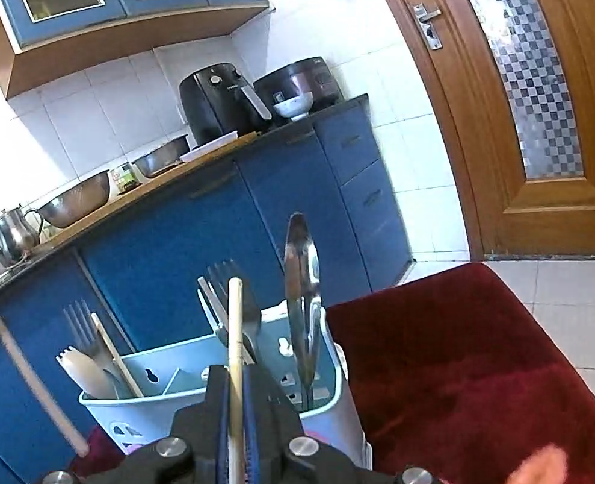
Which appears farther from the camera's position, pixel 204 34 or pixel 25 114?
pixel 204 34

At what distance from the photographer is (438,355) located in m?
0.349

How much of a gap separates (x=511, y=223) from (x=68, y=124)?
67.58 inches

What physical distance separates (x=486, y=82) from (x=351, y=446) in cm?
135.7

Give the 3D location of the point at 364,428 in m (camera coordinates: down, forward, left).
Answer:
(0.162, 0.297, -0.065)

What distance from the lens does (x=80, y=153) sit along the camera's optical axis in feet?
3.597

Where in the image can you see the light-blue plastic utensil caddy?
[170,387]

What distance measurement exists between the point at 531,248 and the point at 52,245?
1.624 metres

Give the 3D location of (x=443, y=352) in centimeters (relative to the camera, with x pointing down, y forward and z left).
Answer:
(10.8, 34.8, -15.4)

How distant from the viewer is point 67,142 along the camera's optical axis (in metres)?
1.060

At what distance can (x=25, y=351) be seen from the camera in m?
0.528

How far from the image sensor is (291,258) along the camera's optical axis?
240 millimetres

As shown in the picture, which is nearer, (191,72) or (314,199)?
(314,199)

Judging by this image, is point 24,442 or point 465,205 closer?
point 24,442

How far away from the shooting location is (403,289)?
0.489 meters

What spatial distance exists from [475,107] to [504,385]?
1238 mm

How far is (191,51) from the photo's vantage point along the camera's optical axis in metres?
1.474

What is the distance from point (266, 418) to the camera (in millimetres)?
90
